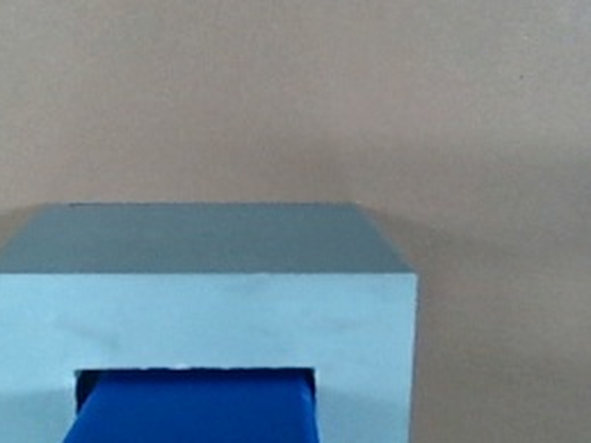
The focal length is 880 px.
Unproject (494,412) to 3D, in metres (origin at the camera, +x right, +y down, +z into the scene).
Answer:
(0.061, 0.059, 0.275)

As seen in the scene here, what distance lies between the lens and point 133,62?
0.242 metres

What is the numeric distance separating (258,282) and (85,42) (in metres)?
0.102

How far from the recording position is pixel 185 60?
244mm

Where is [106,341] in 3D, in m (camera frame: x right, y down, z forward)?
(-0.038, 0.024, 0.176)

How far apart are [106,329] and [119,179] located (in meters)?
0.082

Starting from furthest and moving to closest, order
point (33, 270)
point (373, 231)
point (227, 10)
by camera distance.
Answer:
point (227, 10)
point (373, 231)
point (33, 270)

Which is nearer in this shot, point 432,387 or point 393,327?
point 393,327

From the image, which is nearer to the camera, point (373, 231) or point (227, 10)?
point (373, 231)

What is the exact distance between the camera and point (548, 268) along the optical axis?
267mm

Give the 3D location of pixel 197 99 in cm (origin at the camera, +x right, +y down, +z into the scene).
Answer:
(-2.8, -3.4, 24.6)

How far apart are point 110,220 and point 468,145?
10.5 cm

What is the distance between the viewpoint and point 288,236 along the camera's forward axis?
21.1 cm

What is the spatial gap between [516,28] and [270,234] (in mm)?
97

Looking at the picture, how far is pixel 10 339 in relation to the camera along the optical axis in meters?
0.174

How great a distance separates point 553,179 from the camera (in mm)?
262

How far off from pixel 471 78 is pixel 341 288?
0.332 feet

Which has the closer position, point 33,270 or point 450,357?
point 33,270

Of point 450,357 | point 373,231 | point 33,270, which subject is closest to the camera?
point 33,270

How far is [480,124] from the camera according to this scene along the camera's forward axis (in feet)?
0.840

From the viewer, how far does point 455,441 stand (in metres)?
0.276

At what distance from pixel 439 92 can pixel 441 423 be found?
102 mm

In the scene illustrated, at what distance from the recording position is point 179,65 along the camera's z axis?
0.244m
